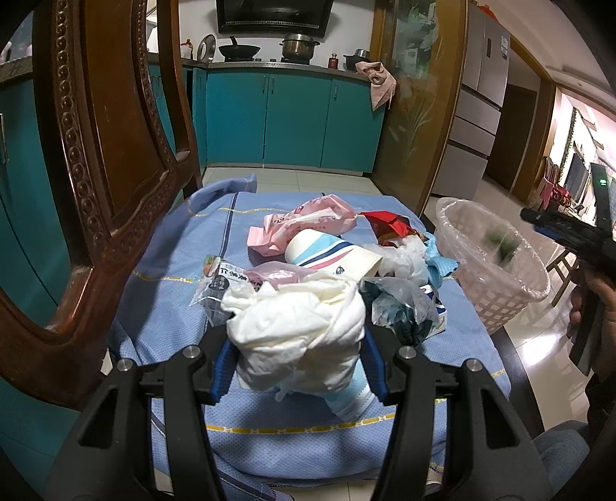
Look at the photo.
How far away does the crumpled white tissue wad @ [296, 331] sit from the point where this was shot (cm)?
8.4 cm
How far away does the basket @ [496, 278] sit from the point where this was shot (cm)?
22.5 cm
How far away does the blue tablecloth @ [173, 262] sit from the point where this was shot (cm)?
27.5 cm
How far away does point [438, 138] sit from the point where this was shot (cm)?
92.9 cm
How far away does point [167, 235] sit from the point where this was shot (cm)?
30.4 cm
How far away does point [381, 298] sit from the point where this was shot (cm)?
18.3 cm
